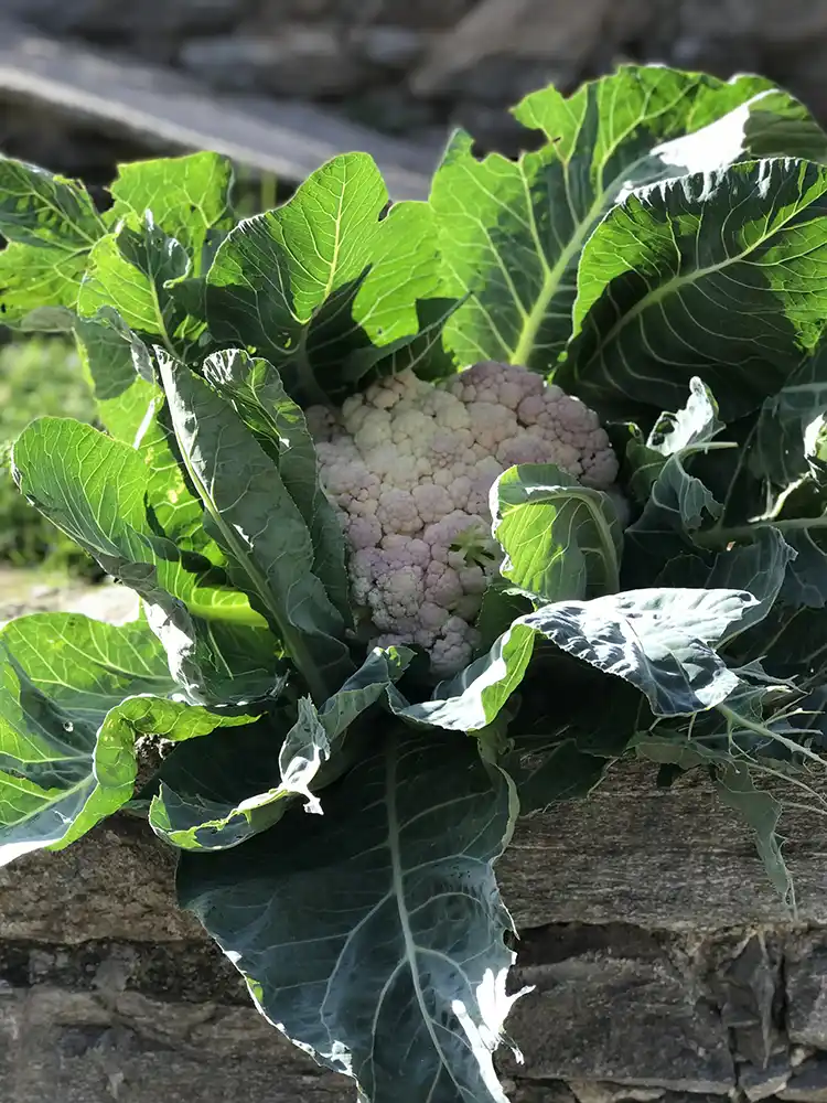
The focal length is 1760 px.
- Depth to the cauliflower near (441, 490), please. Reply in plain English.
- Approximately 103.6 cm.
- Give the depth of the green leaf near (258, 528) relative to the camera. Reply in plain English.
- I'd say 93.6 cm.
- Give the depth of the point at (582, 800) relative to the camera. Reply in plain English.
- Estimated at 99.3 cm.
